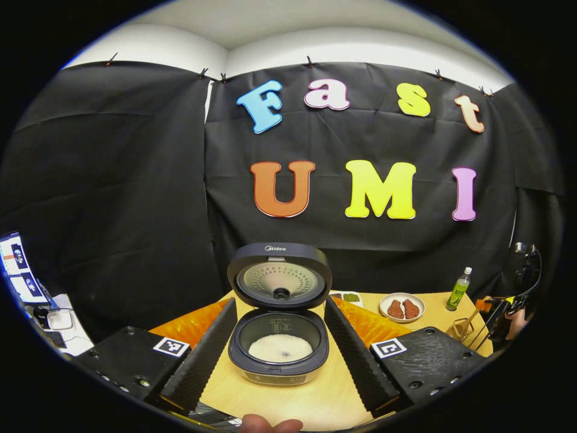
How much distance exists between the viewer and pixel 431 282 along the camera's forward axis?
72.6cm

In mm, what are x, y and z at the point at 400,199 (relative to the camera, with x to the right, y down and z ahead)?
(495, -84, 741)

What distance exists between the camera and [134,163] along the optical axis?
595 millimetres

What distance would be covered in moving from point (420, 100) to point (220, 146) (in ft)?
3.60

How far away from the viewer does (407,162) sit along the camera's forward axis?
71.1 centimetres

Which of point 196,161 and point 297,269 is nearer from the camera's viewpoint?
point 297,269

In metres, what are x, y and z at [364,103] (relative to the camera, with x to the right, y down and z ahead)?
(0.362, -0.609, 0.711)

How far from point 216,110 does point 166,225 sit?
0.78 m

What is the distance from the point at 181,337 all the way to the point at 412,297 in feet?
2.62

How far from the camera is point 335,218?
834 mm

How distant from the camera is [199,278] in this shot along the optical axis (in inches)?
35.59

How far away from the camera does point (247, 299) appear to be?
42.0 cm

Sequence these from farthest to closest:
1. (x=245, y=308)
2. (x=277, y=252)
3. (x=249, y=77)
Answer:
1. (x=249, y=77)
2. (x=245, y=308)
3. (x=277, y=252)

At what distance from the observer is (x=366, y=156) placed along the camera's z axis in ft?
2.52

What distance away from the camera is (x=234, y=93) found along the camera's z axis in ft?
2.85

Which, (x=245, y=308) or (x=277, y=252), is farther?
(x=245, y=308)

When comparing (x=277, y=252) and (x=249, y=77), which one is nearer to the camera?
(x=277, y=252)

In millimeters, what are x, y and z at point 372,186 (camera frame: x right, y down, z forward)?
(367, -148, 774)

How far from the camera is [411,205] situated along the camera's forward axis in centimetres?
72.9

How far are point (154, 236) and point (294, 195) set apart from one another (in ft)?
2.24

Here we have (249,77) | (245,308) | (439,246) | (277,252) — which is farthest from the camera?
(249,77)

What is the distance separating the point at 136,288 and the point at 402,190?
130.3cm

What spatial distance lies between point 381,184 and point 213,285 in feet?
3.49
